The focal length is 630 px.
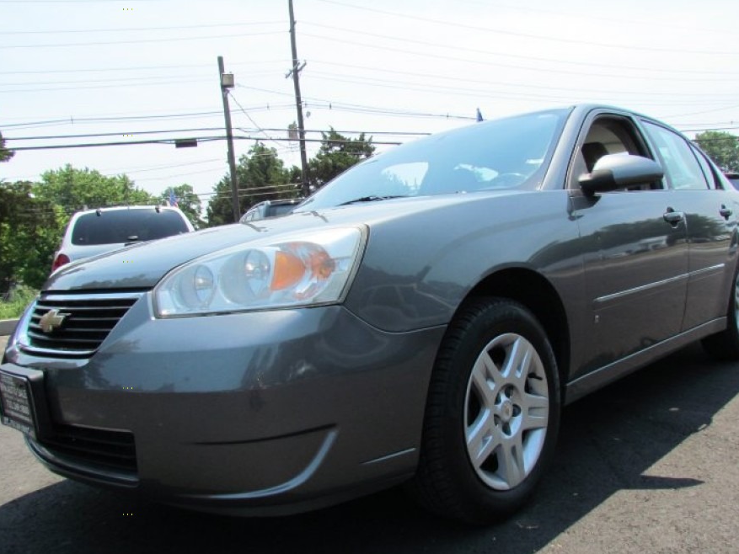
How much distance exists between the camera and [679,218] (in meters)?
3.25

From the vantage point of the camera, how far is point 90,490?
2.72 m

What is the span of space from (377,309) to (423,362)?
222 mm

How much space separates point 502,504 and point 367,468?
0.59 m

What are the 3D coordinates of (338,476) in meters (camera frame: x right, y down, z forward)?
(-0.08, 0.55, 1.72)

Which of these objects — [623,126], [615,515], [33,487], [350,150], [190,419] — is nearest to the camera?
[190,419]

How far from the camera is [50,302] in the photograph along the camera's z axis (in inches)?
88.0

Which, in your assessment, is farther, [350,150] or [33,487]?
[350,150]

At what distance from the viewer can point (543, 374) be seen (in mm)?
2294

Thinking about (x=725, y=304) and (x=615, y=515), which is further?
(x=725, y=304)

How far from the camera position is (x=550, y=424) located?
232 centimetres

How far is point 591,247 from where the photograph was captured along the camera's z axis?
2587 millimetres

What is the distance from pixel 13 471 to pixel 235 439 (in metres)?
2.05

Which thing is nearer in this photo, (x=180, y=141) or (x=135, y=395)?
(x=135, y=395)

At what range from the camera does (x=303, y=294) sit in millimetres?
1738

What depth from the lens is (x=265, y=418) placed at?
1625mm

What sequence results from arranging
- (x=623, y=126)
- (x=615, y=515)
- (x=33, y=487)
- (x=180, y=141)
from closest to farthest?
(x=615, y=515), (x=33, y=487), (x=623, y=126), (x=180, y=141)

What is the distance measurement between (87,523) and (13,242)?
5329 centimetres

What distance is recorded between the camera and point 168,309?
1808mm

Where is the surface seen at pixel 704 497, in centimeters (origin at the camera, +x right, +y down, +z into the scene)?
(122, 80, 225)

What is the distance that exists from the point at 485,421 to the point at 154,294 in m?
1.11

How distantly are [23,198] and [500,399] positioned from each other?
35017mm

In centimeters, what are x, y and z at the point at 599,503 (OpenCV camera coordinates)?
(83, 82, 226)
